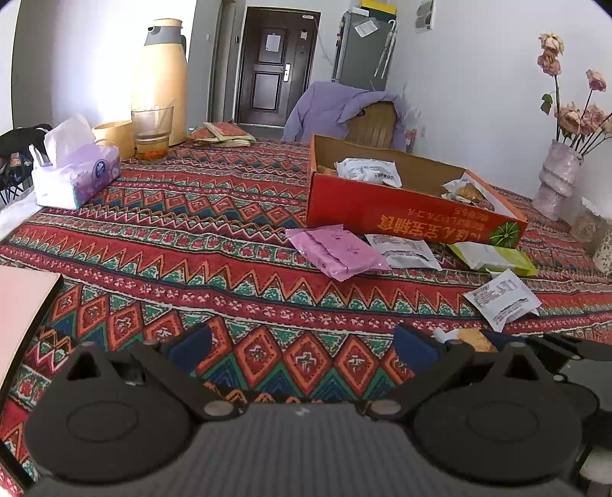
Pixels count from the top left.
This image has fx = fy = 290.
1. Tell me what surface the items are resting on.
They are on a table covered with a red, green and blue geometric-patterned cloth.
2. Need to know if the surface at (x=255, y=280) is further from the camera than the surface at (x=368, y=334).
Yes.
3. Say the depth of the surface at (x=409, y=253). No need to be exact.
12 inches.
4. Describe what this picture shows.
A black gripper reaches over a table with a patterned cloth, on which there are snack packets, a red cardboard box, a tissue box, a beige jug, a glass and a vase of flowers.
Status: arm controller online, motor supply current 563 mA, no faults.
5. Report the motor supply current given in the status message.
563 mA
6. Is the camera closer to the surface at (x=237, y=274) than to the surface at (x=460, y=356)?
No.
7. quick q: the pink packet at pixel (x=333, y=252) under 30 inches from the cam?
Yes.
